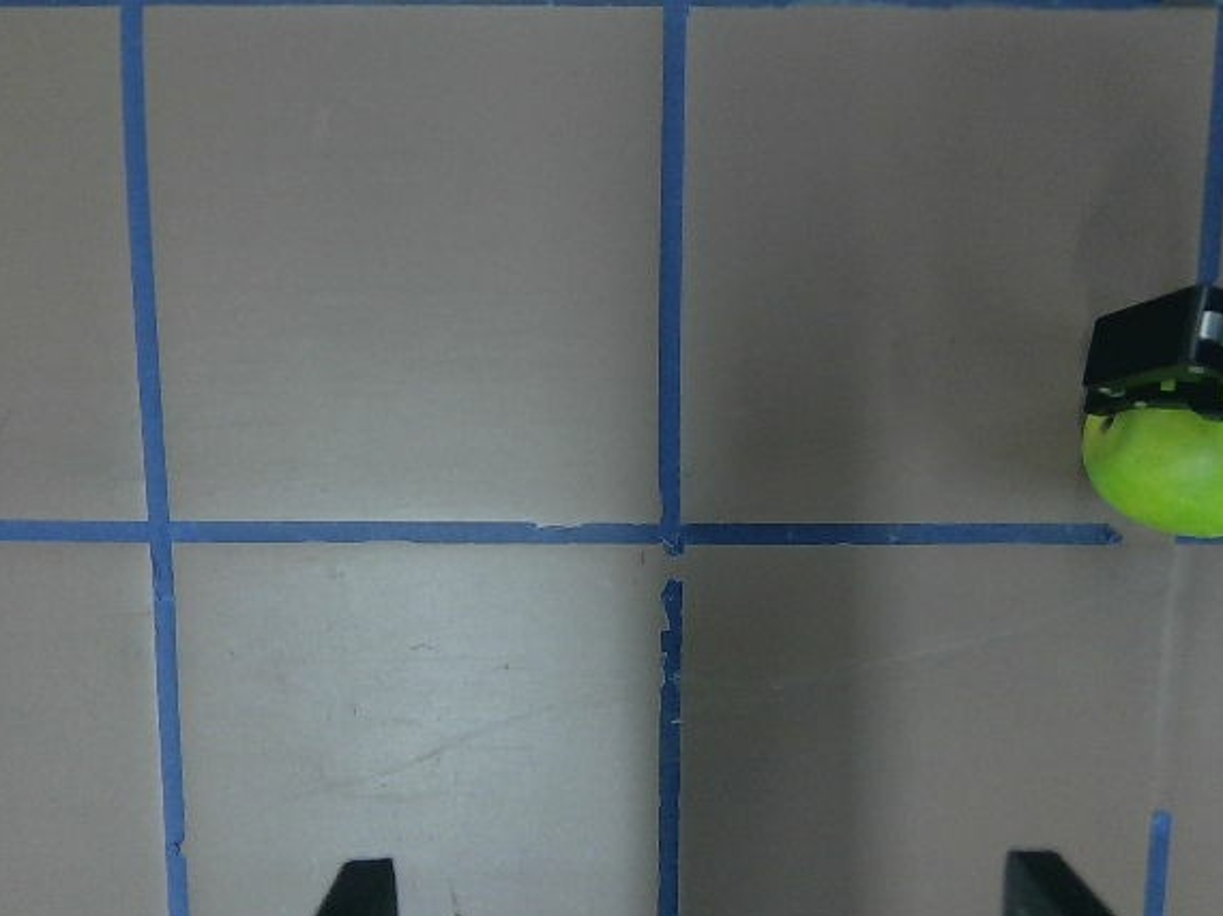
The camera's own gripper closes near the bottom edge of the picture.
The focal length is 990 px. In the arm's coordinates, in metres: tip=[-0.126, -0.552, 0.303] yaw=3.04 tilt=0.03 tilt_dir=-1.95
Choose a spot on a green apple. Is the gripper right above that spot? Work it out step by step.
Green apple: at (1185, 473)
Where the gripper would land: (643, 585)
Gap right in the picture ≈ 0.216 m
Gap up in the picture ≈ 0.050 m
Picture right, in the arm's axes = (cos(yaw), sin(yaw)) = (cos(3.04), sin(3.04)) = (-0.995, 0.101)
Picture up, in the arm's axes = (-sin(yaw), cos(yaw)) = (-0.101, -0.995)
Move = gap right · picture right + gap up · picture up = 0.216 · (-0.995, 0.101) + 0.050 · (-0.101, -0.995) = (-0.220, -0.028) m
Goal = tip + move = (-0.126, -0.552) + (-0.220, -0.028) = (-0.346, -0.580) m
Distance to move = √((-0.220)² + (-0.028)²) = 0.222 m
Lined up (within 0.02 m)? 0.222 ≥ 0.02, so no
